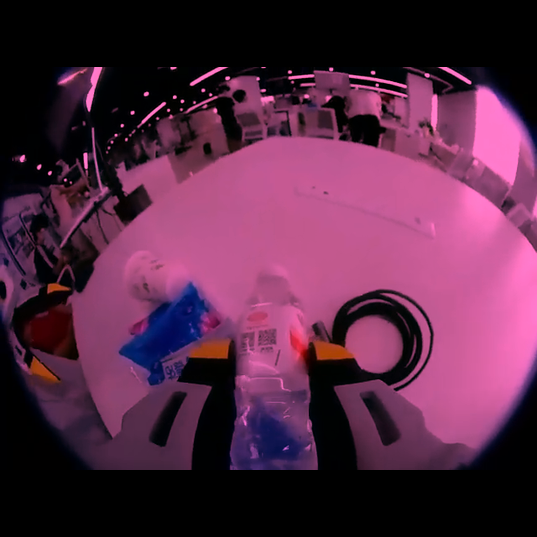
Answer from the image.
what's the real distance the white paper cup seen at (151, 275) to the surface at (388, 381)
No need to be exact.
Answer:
Approximately 27cm
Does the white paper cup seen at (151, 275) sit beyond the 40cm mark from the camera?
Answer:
No
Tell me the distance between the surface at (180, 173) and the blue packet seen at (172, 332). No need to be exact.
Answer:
Approximately 407cm
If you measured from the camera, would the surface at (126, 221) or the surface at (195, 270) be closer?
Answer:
The surface at (195, 270)
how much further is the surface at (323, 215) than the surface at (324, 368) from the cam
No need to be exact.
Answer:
Approximately 21cm
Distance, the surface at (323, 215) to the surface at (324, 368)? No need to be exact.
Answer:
Approximately 26cm
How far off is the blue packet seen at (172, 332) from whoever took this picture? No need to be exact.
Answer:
Approximately 16cm
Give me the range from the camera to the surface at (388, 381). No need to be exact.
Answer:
Approximately 11cm
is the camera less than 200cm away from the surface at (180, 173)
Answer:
No
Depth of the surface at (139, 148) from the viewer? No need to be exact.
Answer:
Approximately 286cm
